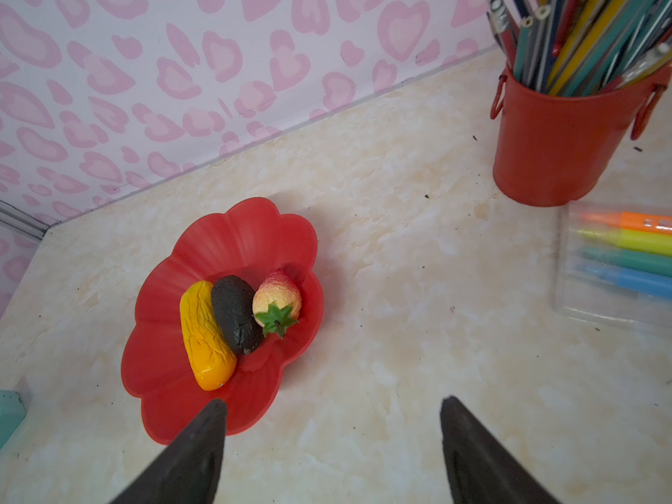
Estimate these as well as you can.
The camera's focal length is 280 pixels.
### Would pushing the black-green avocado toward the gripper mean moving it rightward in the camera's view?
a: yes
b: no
a

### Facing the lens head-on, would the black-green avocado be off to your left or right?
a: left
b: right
b

